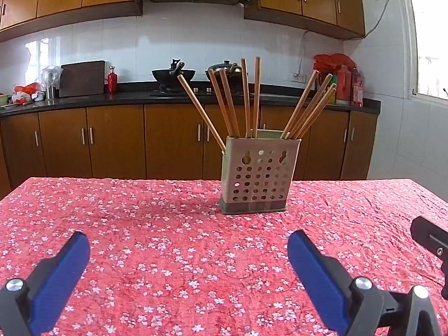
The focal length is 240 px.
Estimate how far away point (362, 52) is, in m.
1.61
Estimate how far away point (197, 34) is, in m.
1.79
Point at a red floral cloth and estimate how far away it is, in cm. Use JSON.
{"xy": [189, 312], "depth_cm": 22.3}
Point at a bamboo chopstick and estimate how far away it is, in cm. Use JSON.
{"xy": [193, 100], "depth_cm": 34.3}
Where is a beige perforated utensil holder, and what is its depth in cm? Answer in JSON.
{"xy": [258, 167], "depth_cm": 39.4}
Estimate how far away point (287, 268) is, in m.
0.28
